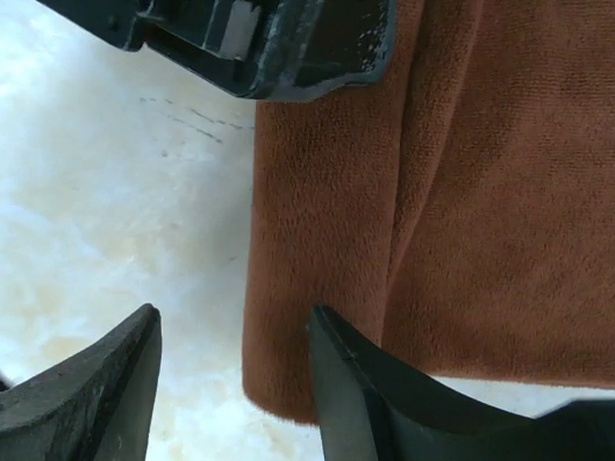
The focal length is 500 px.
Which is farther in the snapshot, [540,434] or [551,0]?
[551,0]

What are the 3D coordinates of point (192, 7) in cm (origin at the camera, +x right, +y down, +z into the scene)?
(-1.8, -3.5, 7.9)

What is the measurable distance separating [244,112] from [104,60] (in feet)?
0.18

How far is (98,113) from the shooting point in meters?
0.18

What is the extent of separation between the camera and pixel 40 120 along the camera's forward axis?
7.17 inches

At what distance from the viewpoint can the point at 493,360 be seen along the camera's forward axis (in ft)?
0.64

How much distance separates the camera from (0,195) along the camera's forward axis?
0.610 feet

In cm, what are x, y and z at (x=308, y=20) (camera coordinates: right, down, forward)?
(0.0, -3.6, 8.8)

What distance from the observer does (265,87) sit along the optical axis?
88 mm

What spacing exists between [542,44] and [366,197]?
0.08m

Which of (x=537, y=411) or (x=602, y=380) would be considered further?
(x=537, y=411)

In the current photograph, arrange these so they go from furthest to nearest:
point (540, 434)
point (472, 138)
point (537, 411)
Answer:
point (537, 411) > point (472, 138) > point (540, 434)

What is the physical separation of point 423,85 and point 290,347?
0.309 ft

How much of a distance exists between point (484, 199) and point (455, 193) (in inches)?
0.40

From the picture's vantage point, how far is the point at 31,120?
0.596ft

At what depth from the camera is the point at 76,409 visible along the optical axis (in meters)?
0.07

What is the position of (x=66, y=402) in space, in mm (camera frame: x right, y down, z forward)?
(-37, 26, 72)

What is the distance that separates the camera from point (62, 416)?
0.07 m

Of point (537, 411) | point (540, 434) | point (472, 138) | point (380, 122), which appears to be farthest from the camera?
point (537, 411)

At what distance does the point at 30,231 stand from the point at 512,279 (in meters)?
0.19

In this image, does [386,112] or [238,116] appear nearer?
[386,112]

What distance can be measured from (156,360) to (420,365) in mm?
102

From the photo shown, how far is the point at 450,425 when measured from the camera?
0.206 ft
